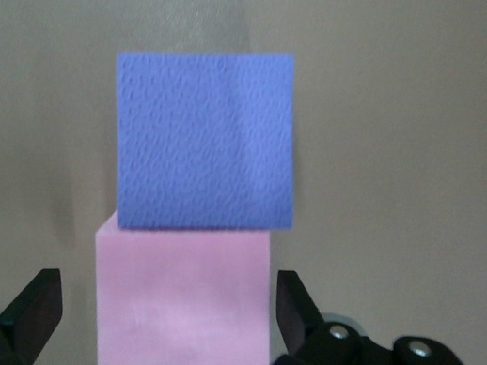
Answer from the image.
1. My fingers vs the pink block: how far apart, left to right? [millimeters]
With respect to the gripper tips, the lateral displacement of the pink block is 8 mm right.
